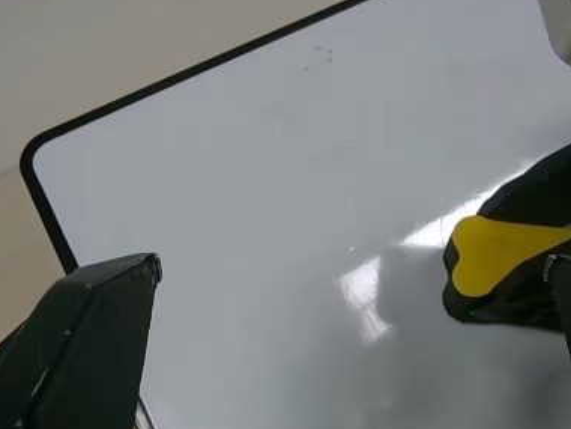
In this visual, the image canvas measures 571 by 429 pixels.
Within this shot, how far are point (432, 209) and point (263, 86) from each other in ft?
0.280

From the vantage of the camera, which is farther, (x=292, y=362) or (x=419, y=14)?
(x=419, y=14)

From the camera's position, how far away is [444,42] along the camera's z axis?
0.839ft

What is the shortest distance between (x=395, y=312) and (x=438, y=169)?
61 millimetres

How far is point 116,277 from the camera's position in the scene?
85mm

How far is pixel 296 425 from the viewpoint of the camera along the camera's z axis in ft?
0.630

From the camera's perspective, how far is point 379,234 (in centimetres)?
22.0

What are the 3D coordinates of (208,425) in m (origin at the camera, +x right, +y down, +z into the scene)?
(-0.025, 0.068, 0.192)

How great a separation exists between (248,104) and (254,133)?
14 millimetres

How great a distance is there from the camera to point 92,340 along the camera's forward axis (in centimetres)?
7.4

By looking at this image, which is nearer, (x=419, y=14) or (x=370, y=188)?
(x=370, y=188)

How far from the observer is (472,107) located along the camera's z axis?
0.795ft

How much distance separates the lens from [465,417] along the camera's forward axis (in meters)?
0.192

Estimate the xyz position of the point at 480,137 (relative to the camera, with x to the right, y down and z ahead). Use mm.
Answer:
(78, -31, 237)

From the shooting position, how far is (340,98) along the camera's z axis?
0.244m

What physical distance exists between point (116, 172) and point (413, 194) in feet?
0.374

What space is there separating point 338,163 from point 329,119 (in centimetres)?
2.0

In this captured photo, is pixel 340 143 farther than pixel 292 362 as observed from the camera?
Yes

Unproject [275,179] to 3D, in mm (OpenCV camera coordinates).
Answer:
(-4, -13, 229)

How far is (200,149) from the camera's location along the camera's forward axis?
0.769 feet

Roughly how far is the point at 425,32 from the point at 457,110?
0.041 m
